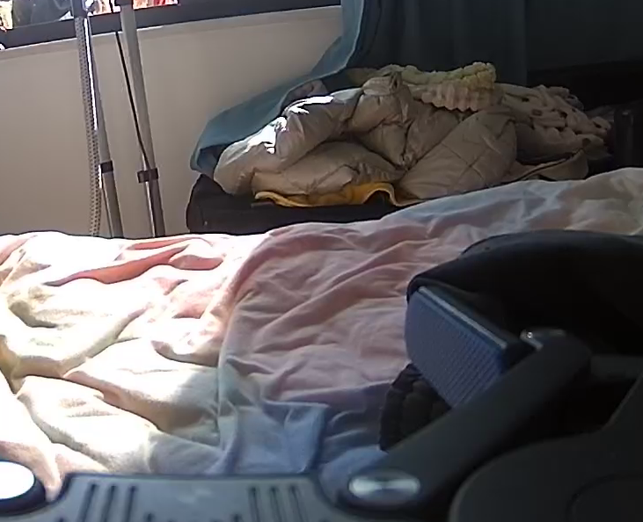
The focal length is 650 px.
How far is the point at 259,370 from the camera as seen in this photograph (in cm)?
45.9

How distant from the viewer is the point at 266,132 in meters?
1.307

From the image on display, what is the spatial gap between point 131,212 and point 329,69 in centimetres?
62.1

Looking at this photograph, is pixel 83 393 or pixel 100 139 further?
pixel 100 139

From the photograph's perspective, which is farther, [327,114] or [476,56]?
[476,56]

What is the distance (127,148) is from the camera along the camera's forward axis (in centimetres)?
160.5

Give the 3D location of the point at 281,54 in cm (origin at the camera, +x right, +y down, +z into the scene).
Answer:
(-10.2, -56.6, 174.3)

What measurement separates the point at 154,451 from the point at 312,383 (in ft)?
0.380

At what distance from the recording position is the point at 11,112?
1.704 metres

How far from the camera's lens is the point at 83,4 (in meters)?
1.333

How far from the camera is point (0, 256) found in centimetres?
58.6

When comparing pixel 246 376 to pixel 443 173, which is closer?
pixel 246 376

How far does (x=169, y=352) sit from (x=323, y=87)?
44.33 inches

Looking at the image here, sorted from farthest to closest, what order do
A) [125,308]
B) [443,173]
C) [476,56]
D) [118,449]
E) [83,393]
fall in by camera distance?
[476,56] → [443,173] → [125,308] → [83,393] → [118,449]

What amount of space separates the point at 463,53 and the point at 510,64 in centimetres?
14.1

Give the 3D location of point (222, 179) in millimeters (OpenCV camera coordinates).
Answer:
(-206, -170, 1357)

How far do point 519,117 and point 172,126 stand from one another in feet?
3.067

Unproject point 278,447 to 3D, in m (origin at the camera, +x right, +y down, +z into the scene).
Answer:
(-0.021, 0.108, 0.369)

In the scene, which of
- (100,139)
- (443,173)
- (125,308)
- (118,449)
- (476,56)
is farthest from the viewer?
(476,56)

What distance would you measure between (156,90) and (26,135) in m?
0.405

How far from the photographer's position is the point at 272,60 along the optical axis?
1.745 m

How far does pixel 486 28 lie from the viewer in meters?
1.679

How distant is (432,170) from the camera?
127.8 centimetres
